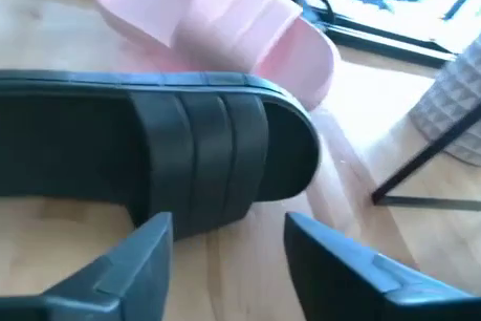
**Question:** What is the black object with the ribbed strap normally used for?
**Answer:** wearing on a foot

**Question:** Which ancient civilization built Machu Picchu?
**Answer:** The Inca built Machu Picchu.

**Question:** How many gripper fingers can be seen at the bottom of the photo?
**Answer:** There are two gripper fingers.

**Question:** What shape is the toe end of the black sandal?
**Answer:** rounded

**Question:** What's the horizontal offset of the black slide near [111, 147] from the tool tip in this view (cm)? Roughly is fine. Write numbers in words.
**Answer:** Six centimetres left.

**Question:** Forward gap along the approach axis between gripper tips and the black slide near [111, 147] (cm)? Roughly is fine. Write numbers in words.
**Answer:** Ten centimetres.

